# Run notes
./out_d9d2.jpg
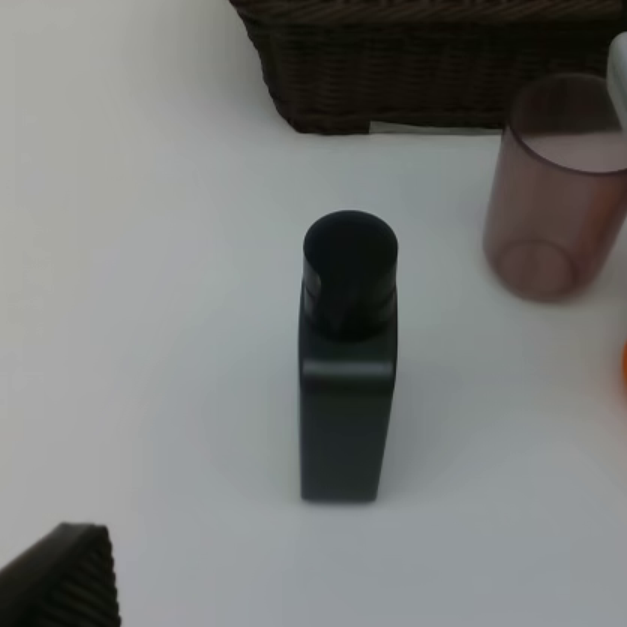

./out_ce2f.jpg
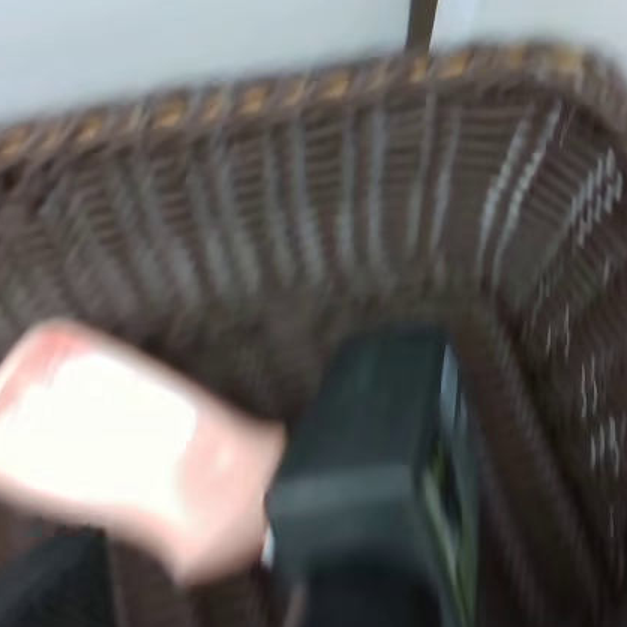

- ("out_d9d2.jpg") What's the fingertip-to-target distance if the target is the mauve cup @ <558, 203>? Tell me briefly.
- It's 29.6 cm.
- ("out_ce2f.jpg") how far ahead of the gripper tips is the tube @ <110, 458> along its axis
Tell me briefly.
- The tube @ <110, 458> is 14.9 cm ahead.
